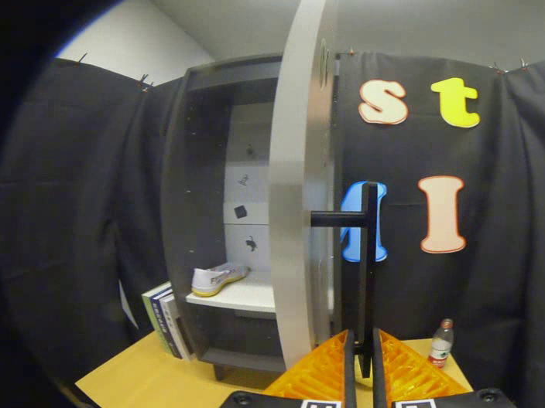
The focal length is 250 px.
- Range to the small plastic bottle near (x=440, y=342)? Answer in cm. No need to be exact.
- 45 cm, roughly.
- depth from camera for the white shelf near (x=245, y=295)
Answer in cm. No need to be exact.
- Roughly 55 cm from the viewpoint.
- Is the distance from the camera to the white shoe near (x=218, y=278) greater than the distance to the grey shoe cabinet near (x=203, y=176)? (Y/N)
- N
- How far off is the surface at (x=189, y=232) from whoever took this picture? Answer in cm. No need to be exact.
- The camera is 61 cm from the surface at (x=189, y=232).
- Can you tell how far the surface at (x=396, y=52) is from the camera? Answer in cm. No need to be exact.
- About 84 cm from the camera.
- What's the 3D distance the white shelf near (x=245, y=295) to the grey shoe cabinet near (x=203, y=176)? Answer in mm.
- Straight line: 367 mm.
